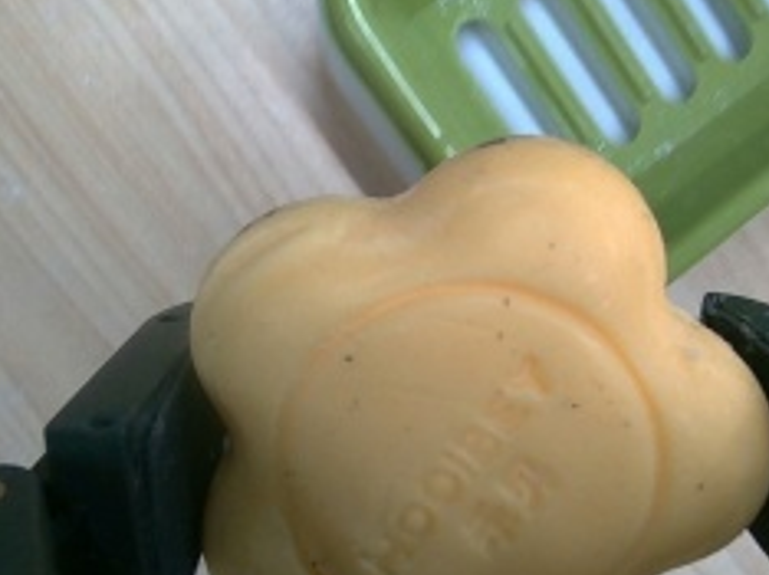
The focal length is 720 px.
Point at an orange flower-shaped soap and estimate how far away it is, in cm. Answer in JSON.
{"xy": [501, 435], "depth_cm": 5.6}
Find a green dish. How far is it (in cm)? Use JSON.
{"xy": [704, 50], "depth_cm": 15.2}
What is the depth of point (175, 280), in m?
0.157
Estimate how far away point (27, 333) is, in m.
0.153
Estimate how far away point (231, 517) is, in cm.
6.6
